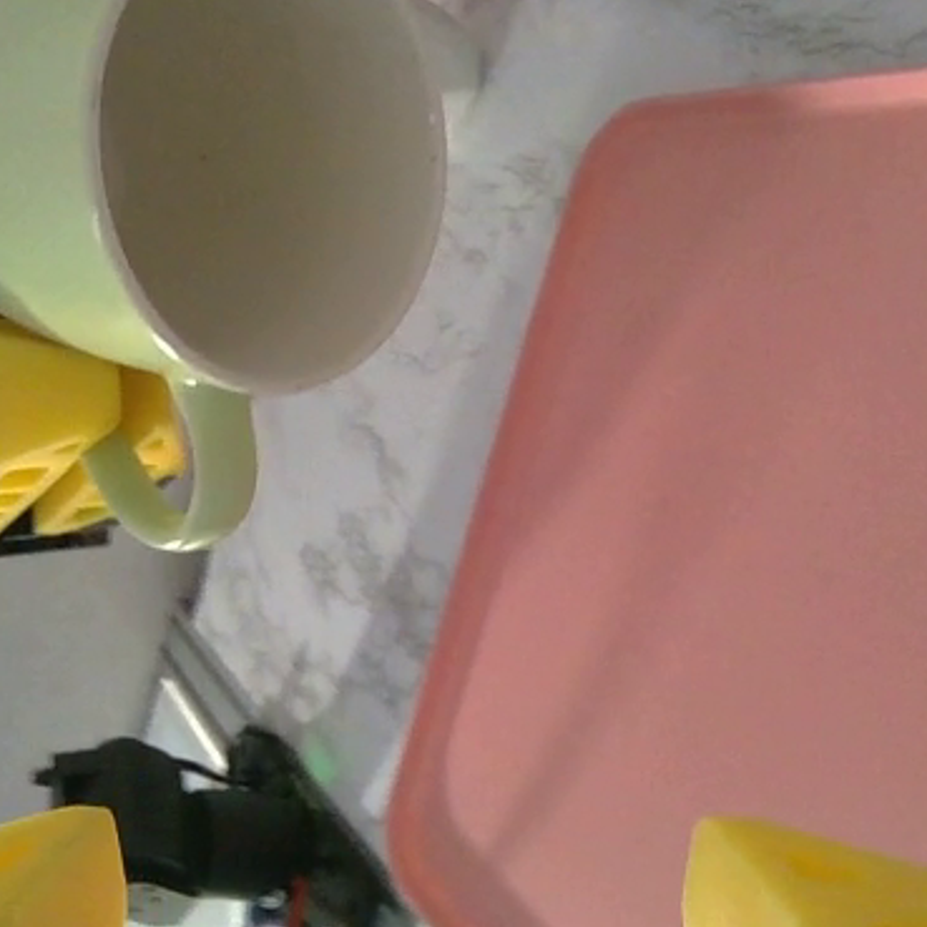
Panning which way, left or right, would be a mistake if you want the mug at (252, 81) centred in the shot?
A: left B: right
B

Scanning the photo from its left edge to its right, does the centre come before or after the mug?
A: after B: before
A

